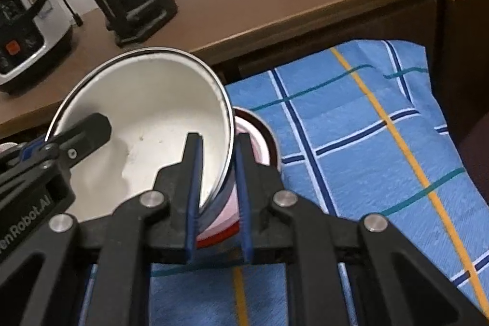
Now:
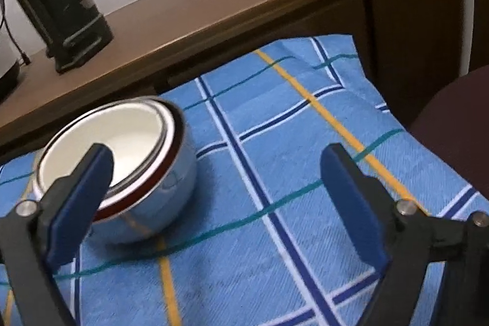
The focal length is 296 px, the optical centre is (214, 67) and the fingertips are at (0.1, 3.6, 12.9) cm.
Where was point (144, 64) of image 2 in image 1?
[216, 51]
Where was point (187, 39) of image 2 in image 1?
[263, 30]
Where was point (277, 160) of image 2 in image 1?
[351, 182]
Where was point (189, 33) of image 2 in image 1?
[266, 24]
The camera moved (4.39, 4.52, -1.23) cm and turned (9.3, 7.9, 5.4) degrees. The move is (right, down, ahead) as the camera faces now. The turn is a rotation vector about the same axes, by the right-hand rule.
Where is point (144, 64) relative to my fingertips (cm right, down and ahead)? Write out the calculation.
In image 1: (216, 51)
Lens distortion: small
With the camera's turn undone = (216, 51) rotated by (-9.3, -7.9, -5.4) degrees = (176, 101)
Shift in y = 101 − 64 = 37 px
Pixels from centre = 101 − 67 = 34 px
Depth = (focal length × move down − pixels from centre × move ahead) ÷ shift = (296 × 4.52 − 34 × (-1.23)) ÷ 37 = (1337.92 − (-41.82)) ÷ 37 = 1379.74 ÷ 37 = 37.3 cm
Right of the camera ≈ -9.1 cm
Down from the camera ≈ -0.3 cm
Offset = (right, down, depth) − fingertips = (-9.1, -0.3, 37.3) − (0.1, 3.6, 12.9) = (-9.2, -3.9, 24.4) cm
Would the fingertips close on that exact spot? no
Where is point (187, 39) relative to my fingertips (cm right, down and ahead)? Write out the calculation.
In image 1: (263, 30)
Lens distortion: small
With the camera's turn undone = (263, 30) rotated by (-9.3, -7.9, -5.4) degrees = (220, 76)
Shift in y = 76 − 39 = 37 px
Pixels from centre = 76 − 67 = 9 px
Depth = (focal length × move down − pixels from centre × move ahead) ÷ shift = (296 × 4.52 − 9 × (-1.23)) ÷ 37 = (1337.92 − (-11.07)) ÷ 37 = 1348.99 ÷ 37 = 36.5 cm
Right of the camera = (x − centre x) × depth ÷ focal length = (187 − 214) × 36.5 ÷ 296 = -3.3 cm
Down from the camera = (y − centre y) × depth ÷ focal length = (39 − 67) × 36.5 ÷ 296 = -3.5 cm
Offset = (right, down, depth) − fingertips = (-3.3, -3.5, 36.5) − (0.1, 3.6, 12.9) = (-3.4, -7.1, 23.6) cm
Would the fingertips close on that exact spot? no
